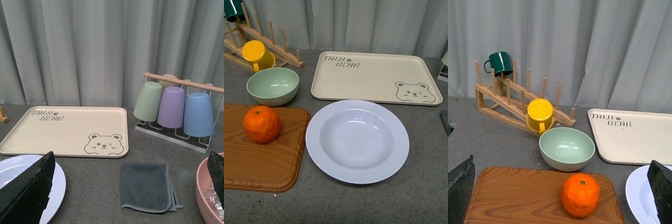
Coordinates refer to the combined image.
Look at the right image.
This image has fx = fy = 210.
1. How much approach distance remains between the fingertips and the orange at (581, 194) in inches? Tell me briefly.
7.0 inches.
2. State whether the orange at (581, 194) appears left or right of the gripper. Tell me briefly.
The orange at (581, 194)? right.
